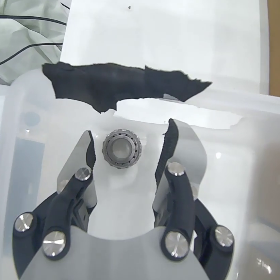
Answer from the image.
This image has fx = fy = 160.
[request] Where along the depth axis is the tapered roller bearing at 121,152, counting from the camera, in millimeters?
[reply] approx. 151 mm
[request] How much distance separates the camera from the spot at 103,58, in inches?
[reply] approx. 6.5 in
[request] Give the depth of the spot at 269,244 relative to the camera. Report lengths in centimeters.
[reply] approx. 13.8 cm
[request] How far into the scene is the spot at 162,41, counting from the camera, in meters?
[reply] approx. 0.168 m
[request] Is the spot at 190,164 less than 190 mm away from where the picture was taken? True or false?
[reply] true
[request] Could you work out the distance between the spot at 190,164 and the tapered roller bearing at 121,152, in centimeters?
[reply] approx. 7.5 cm
